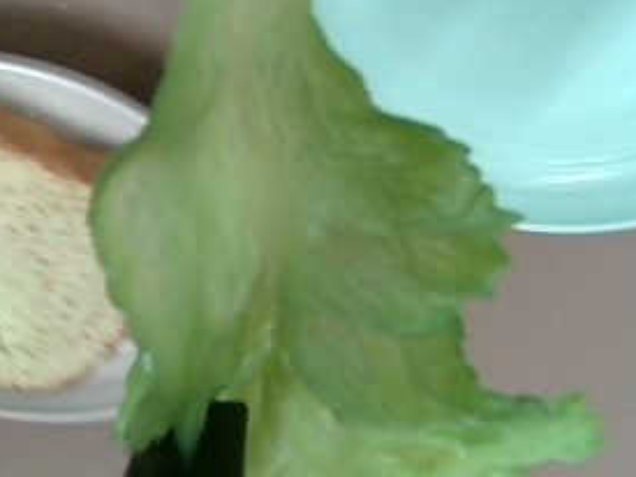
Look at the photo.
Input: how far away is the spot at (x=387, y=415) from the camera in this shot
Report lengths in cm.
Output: 14.6
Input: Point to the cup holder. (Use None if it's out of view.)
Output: None
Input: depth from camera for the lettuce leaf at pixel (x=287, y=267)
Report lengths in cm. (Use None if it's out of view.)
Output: 14.0
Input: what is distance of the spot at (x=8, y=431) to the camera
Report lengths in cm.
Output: 47.4
